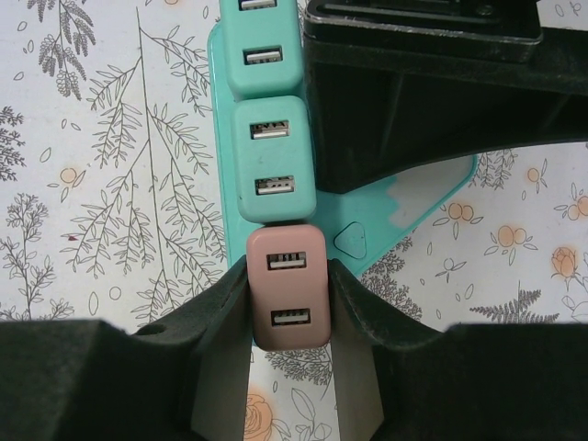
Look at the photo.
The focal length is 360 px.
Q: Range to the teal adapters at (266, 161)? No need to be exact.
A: 11 cm
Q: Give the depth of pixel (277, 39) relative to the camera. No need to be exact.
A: 12 cm
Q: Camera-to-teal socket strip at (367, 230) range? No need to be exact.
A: 16 cm
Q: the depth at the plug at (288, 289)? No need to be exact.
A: 11 cm
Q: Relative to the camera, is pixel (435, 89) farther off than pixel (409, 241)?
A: no
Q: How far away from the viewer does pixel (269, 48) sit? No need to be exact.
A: 12 cm
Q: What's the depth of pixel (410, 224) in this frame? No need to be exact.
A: 16 cm
